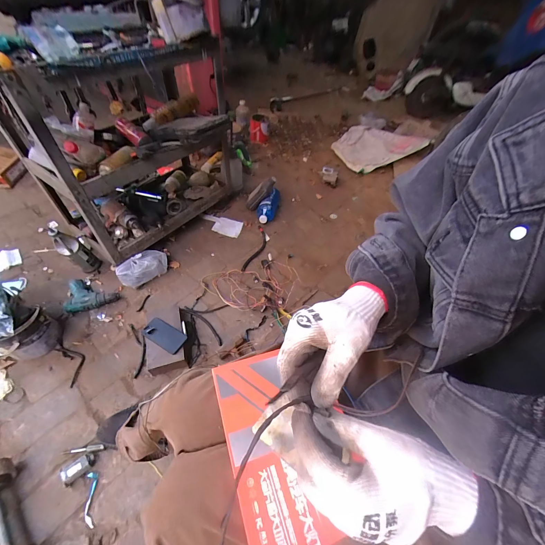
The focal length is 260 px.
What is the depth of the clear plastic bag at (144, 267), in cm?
108.9
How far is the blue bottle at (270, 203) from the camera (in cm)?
138.7
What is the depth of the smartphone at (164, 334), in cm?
88.8
